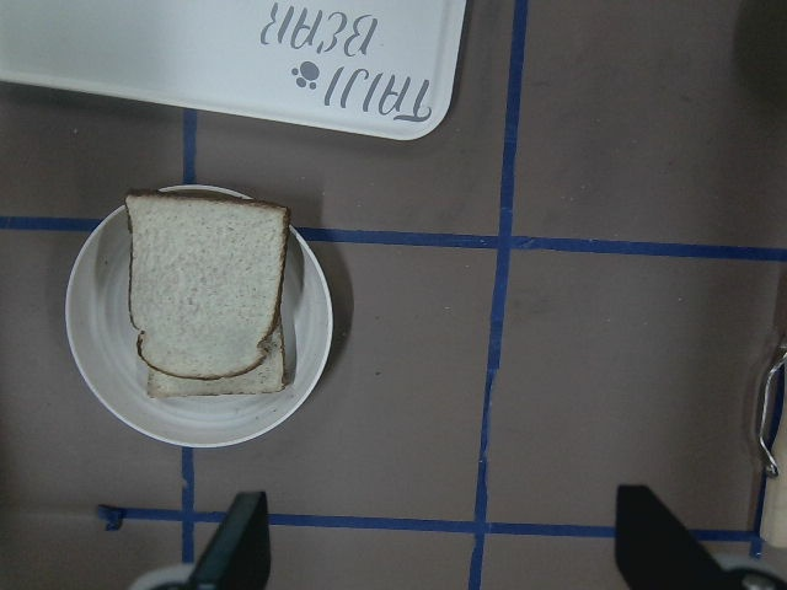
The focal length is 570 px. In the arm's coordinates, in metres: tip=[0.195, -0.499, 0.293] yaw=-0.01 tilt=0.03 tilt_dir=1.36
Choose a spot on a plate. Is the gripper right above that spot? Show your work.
Plate: at (102, 334)
Spot straight below the gripper: (410, 337)
Gap right in the picture: about -0.240 m
Gap up in the picture: about 0.009 m
Picture right, in the arm's axes = (cos(yaw), sin(yaw)) = (cos(-0.01), sin(-0.01)) = (1.000, -0.010)
Picture up, in the arm's axes = (-sin(yaw), cos(yaw)) = (0.010, 1.000)
Move = gap right * picture right + gap up * picture up = -0.240 * (1.000, -0.010) + 0.009 * (0.010, 1.000) = (-0.240, 0.011) m
Goal = tip + move = (0.195, -0.499) + (-0.240, 0.011) = (-0.045, -0.488) m
Distance to move = sqrt((-0.240)^2 + 0.011^2) = 0.240 m
Lined up (within 0.02 m)? 0.240 >= 0.02, so no
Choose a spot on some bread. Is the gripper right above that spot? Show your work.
Bread: at (209, 255)
Spot straight below the gripper: (410, 337)
Gap right in the picture: about -0.141 m
Gap up in the picture: about 0.070 m
Picture right, in the arm's axes = (cos(yaw), sin(yaw)) = (cos(-0.01), sin(-0.01)) = (1.000, -0.010)
Picture up, in the arm's axes = (-sin(yaw), cos(yaw)) = (0.010, 1.000)
Move = gap right * picture right + gap up * picture up = -0.141 * (1.000, -0.010) + 0.070 * (0.010, 1.000) = (-0.140, 0.071) m
Goal = tip + move = (0.195, -0.499) + (-0.140, 0.071) = (0.055, -0.428) m
Distance to move = sqrt((-0.140)^2 + 0.071^2) = 0.157 m
Lined up (within 0.02 m)? 0.157 >= 0.02, so no
